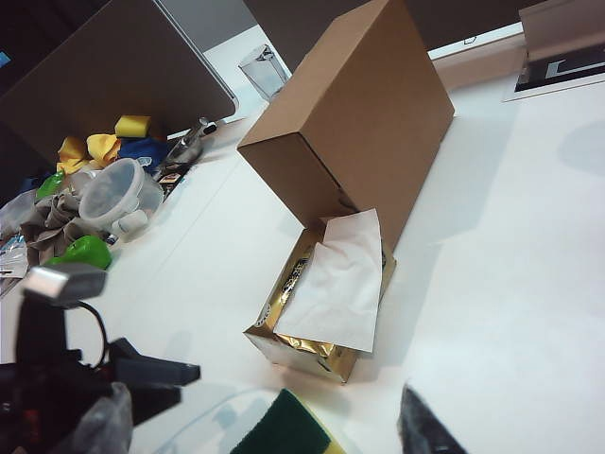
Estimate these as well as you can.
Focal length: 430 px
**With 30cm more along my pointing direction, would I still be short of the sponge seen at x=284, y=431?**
Nope.

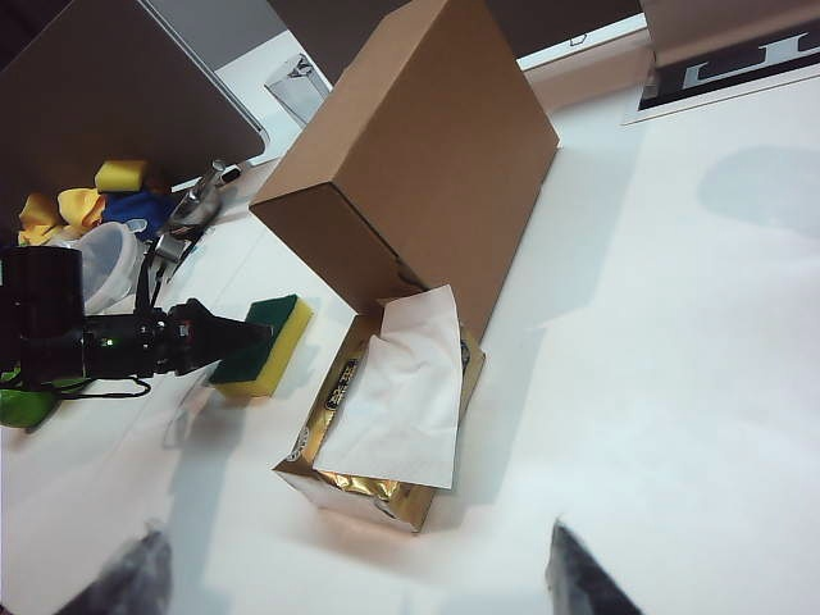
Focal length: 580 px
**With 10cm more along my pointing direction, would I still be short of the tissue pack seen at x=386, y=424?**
Yep.

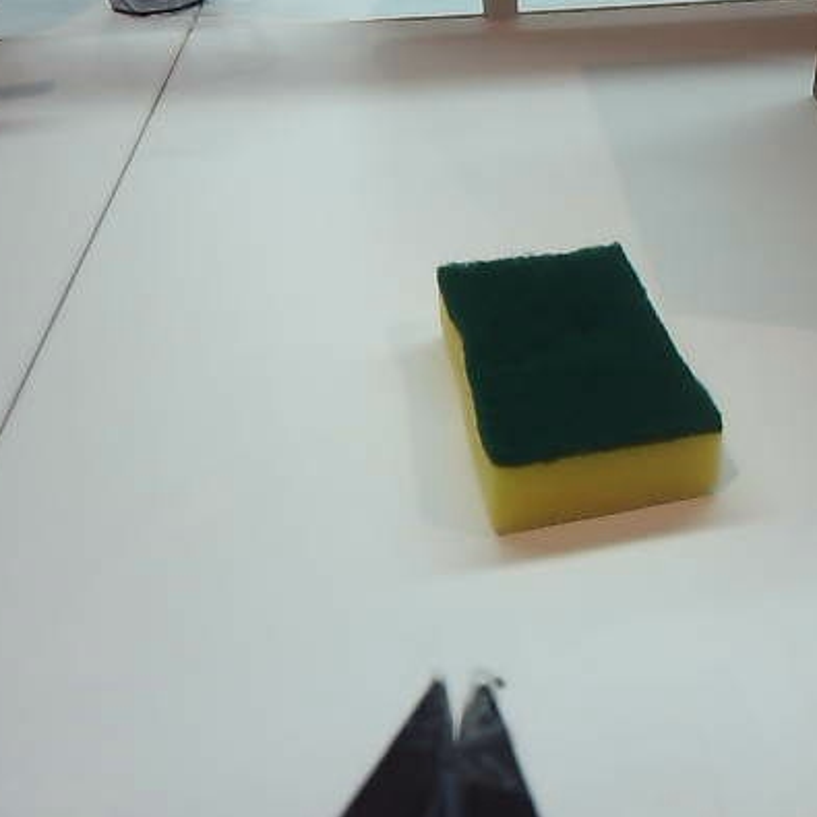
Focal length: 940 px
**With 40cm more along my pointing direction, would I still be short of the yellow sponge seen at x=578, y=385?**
Nope.

